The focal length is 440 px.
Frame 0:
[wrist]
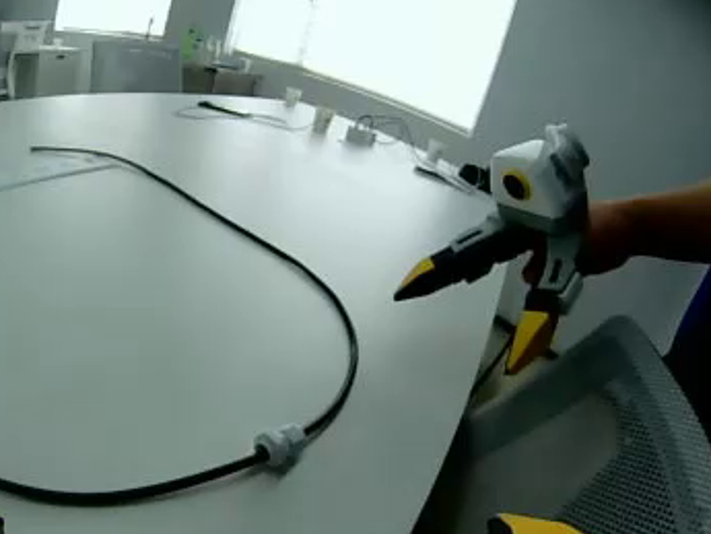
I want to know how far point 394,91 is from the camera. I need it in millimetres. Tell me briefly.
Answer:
About 2548 mm.
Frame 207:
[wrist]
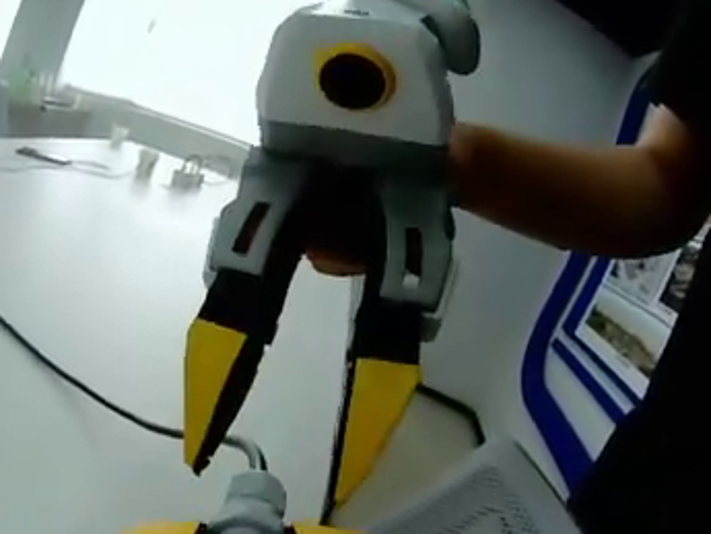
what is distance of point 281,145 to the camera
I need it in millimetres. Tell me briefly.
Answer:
176 mm or so.
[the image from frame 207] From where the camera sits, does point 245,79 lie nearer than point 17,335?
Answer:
nope
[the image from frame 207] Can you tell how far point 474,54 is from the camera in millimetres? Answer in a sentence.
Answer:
I'd estimate 164 mm.
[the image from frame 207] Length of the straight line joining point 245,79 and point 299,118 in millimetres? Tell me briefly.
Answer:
Roughly 2512 mm.
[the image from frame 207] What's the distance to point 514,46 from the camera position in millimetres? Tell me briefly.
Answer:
Roughly 2186 mm.
